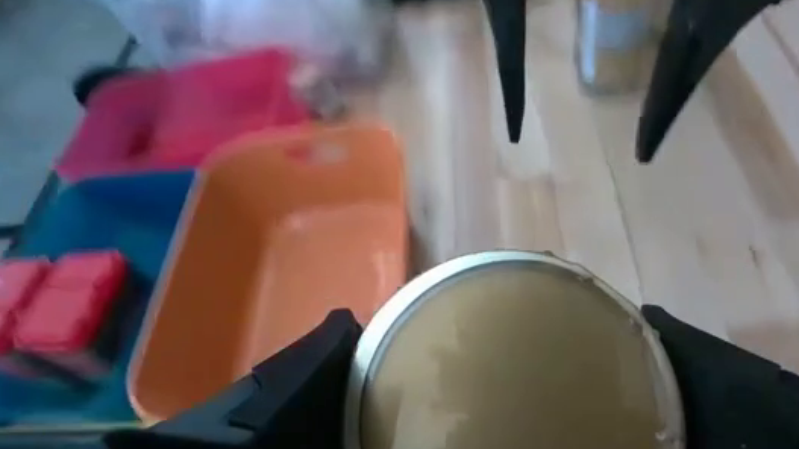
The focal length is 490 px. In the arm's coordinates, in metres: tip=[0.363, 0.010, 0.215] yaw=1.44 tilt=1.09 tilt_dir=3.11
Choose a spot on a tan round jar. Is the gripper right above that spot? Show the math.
Tan round jar: pixel (514, 381)
Where the gripper would land: (495, 334)
Offset right in the picture ~ 0.003 m
Offset up in the picture ~ -0.019 m
Picture right, in the arm's axes = (cos(yaw), sin(yaw)) = (cos(1.44), sin(1.44)) = (0.130, 0.991)
Picture up, in the arm's axes = (-sin(yaw), cos(yaw)) = (-0.991, 0.130)
Move = offset right * picture right + offset up * picture up = 0.003 * (0.130, 0.991) + (-0.019) * (-0.991, 0.130) = (0.019, 0.001) m
New position = tip + move = (0.363, 0.010) + (0.019, 0.001) = (0.382, 0.011) m
Distance to move = sqrt(0.019**2 + 0.001**2) = 0.019 m
Lined up (within 0.02 m)? 0.019 < 0.02, so yes
